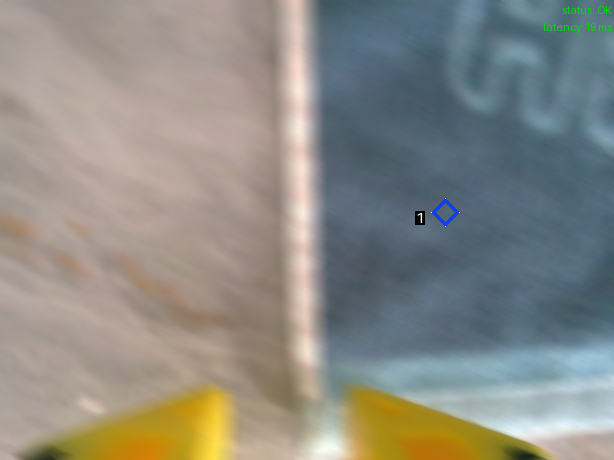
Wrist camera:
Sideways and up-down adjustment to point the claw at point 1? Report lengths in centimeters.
Slide 4.2cm right and 3.4cm up.
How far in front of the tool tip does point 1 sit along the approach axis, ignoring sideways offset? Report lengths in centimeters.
Still 3.7cm.
